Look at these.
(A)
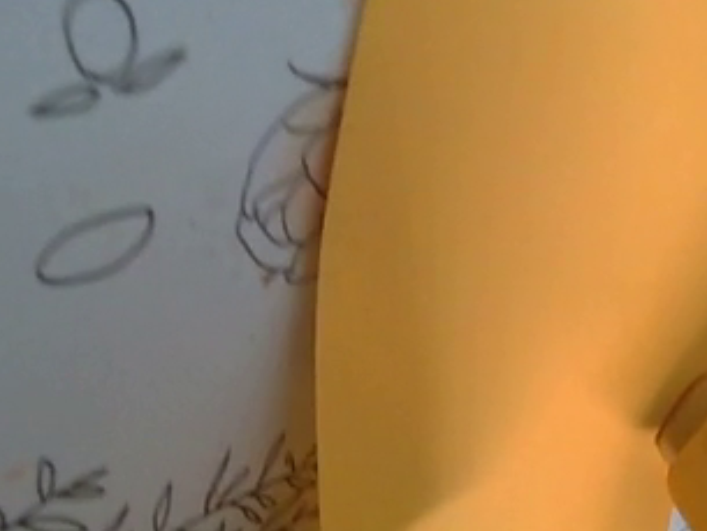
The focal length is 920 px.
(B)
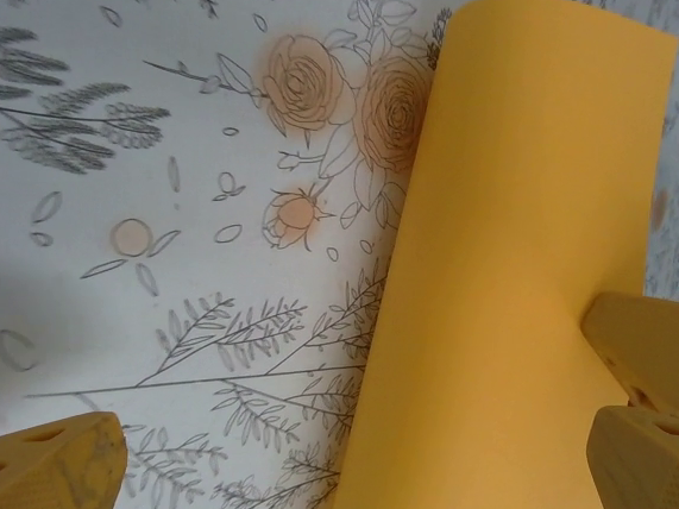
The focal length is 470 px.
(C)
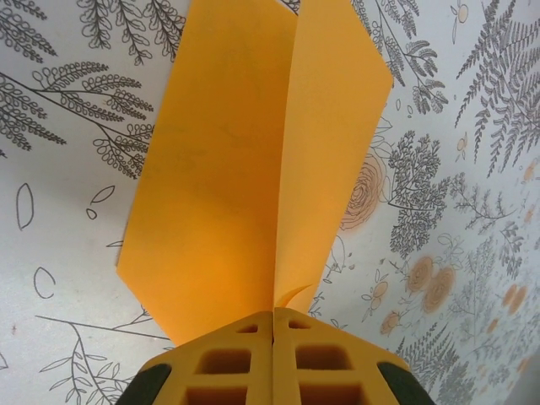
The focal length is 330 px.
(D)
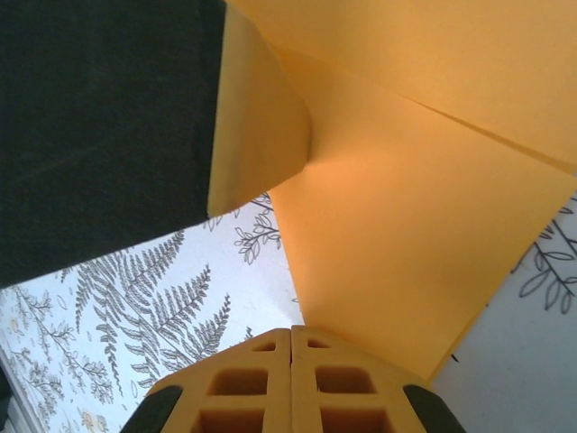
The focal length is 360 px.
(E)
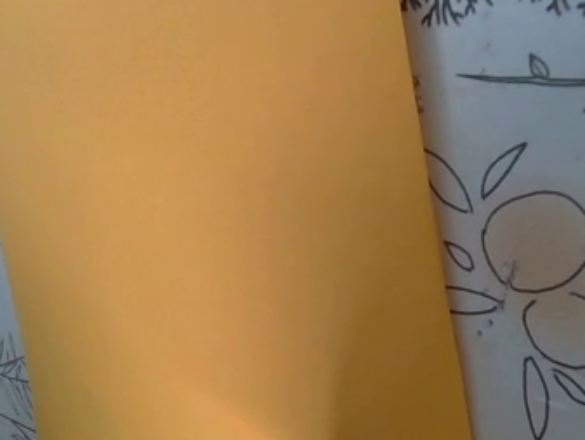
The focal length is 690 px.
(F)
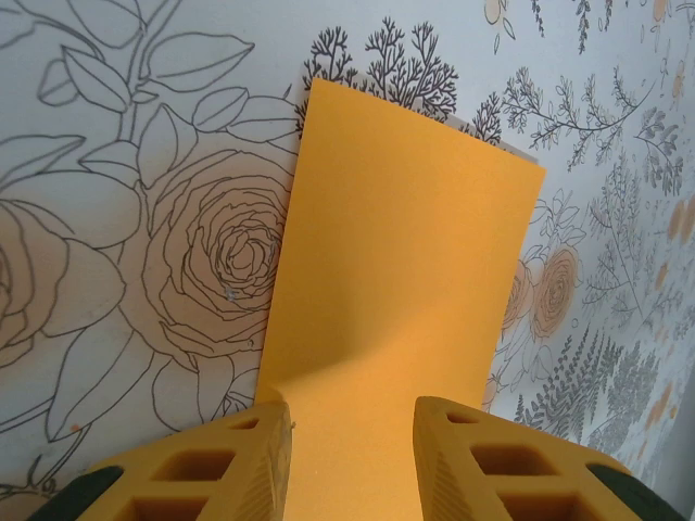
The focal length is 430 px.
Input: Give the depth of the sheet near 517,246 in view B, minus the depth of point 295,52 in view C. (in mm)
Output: 23 millimetres
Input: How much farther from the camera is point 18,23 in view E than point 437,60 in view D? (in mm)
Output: 49 millimetres
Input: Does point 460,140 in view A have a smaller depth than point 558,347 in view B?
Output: Yes
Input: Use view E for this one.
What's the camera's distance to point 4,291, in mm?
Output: 148 millimetres
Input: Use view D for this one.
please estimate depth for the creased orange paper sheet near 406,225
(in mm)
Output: 82 millimetres
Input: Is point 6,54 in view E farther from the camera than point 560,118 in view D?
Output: Yes
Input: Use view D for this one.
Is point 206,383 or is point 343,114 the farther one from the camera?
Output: Point 343,114
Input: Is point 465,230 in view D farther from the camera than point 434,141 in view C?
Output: No
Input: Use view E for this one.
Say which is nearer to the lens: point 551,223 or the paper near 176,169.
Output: Point 551,223
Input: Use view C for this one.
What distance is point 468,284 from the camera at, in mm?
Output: 285 millimetres
